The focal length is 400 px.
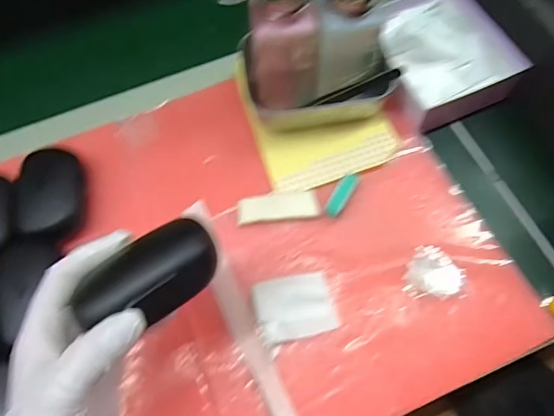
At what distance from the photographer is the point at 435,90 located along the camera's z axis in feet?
1.254

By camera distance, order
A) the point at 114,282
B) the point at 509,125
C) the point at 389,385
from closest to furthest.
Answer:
1. the point at 114,282
2. the point at 389,385
3. the point at 509,125

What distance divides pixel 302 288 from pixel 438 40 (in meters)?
0.265

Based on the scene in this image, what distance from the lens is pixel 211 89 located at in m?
0.419

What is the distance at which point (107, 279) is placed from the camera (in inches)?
8.80

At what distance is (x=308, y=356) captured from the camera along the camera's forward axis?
0.311 meters

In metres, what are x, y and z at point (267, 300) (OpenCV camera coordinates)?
(-0.008, 0.074, 0.321)

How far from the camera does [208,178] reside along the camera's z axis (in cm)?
37.6

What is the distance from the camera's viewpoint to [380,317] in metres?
0.321

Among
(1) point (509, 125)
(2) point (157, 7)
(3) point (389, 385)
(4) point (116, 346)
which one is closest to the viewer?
(4) point (116, 346)

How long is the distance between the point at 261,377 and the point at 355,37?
0.279 meters

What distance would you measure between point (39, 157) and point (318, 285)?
274 mm

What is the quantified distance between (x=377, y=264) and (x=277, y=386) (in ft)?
0.416

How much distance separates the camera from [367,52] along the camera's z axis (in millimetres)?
335

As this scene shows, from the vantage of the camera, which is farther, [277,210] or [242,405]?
[277,210]

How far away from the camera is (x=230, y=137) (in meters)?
0.396

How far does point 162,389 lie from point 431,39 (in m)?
0.386

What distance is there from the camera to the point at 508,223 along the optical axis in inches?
14.27

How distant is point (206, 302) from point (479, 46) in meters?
0.355

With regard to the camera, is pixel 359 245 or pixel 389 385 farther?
pixel 359 245

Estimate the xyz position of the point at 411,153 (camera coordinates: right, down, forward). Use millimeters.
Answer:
(125, -50, 372)

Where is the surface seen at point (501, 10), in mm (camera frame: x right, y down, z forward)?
(212, -186, 379)
